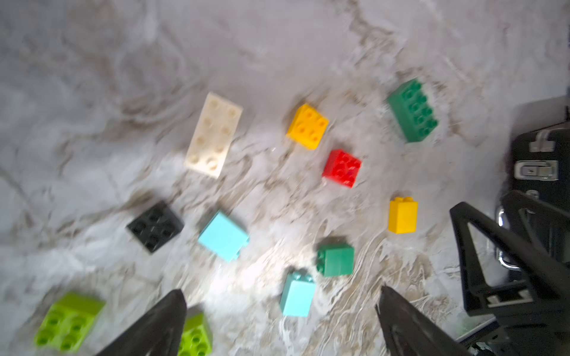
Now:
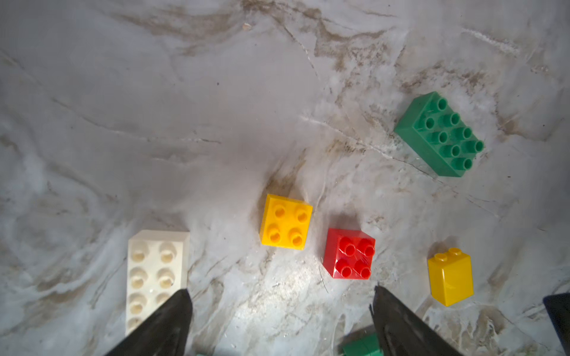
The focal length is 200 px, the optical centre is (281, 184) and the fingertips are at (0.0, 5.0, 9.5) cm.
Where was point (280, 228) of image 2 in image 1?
[306, 125]
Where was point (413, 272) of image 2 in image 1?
[379, 206]
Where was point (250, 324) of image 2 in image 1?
[262, 201]
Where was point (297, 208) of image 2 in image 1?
[319, 117]
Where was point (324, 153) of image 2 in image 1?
[340, 96]
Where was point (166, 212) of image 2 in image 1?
[229, 93]
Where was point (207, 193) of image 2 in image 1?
[259, 91]
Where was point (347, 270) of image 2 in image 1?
[340, 174]
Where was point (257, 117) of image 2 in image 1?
[304, 54]
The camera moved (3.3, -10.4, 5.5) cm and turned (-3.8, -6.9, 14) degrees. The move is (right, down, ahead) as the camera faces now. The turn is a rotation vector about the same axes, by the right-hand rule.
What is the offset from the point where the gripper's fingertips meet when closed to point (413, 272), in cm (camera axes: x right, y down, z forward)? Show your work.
Same point in image 1: (379, 206)
Lens distortion: small
With the camera's turn undone = (379, 206) rotated by (3.8, 6.9, -14) degrees = (412, 165)
Shift in y = 165 - 272 = -107 px
Pixels from centre = 165 - 184 = -19 px
Depth = (focal length * move down - pixels from centre * move ahead) / shift = (200 * (-10.4) - (-19) * 5.5) / (-107) = (-2080 - (-104.5)) / (-107) = -1975.5 / (-107) = 18.5 cm
Right of the camera: about 12.3 cm
Down from the camera: about 7.6 cm
Offset = (right, down, depth) - fingertips = (12.3, 7.6, 18.5) - (0.0, 5.0, 9.5) = (12.3, 2.6, 9.0) cm
Would closing now pinch that exact spot? no
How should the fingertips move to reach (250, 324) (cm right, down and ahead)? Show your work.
Same point in image 1: (262, 201)
Lens distortion: small
With the camera's turn undone = (262, 201) rotated by (3.8, 6.9, -14) degrees = (289, 189)
Shift in y = 189 - 324 = -135 px
Pixels from centre = 189 - 184 = 5 px
Depth = (focal length * move down - pixels from centre * move ahead) / shift = (200 * (-10.4) - 5 * 5.5) / (-135) = (-2080 - 27.5) / (-135) = -2107.5 / (-135) = 15.6 cm
Right of the camera: about -2.4 cm
Down from the camera: about 10.2 cm
Offset = (right, down, depth) - fingertips = (-2.4, 10.2, 15.6) - (0.0, 5.0, 9.5) = (-2.4, 5.2, 6.1) cm
Would closing now pinch that exact spot? no
